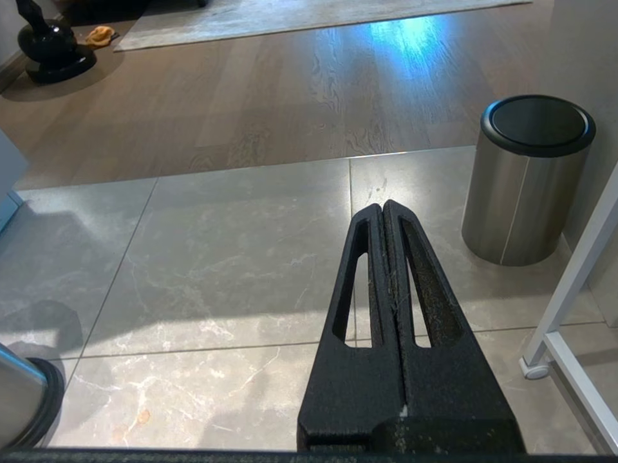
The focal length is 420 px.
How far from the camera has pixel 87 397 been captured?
86.5cm

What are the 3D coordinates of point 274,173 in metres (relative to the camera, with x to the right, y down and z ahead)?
(-0.097, -0.171, 1.240)

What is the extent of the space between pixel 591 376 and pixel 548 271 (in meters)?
0.239

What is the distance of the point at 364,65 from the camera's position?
5.241 feet

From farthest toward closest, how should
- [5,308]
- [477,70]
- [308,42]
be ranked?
[308,42], [477,70], [5,308]

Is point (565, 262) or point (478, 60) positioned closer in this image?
point (565, 262)

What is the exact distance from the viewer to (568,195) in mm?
764

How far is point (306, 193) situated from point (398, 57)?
82.2 cm

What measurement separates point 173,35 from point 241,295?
1628mm

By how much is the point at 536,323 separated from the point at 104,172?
4.305 feet

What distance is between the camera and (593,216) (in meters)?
0.450

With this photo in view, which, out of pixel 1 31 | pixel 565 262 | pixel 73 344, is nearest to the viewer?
pixel 565 262

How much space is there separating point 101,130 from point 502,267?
142.7 cm

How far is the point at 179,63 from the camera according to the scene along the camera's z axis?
1850 mm

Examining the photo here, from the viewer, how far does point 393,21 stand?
1.827m

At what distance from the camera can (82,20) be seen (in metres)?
2.394

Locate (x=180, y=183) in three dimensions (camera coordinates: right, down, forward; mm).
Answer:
(-378, -142, 1278)

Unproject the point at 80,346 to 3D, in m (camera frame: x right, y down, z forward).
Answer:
(-0.496, 0.253, 0.948)

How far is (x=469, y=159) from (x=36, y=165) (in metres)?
1.409

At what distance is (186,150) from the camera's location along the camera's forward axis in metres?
1.391

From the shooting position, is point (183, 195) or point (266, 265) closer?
point (266, 265)

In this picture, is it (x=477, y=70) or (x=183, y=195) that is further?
(x=477, y=70)

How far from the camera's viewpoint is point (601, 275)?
0.766 m
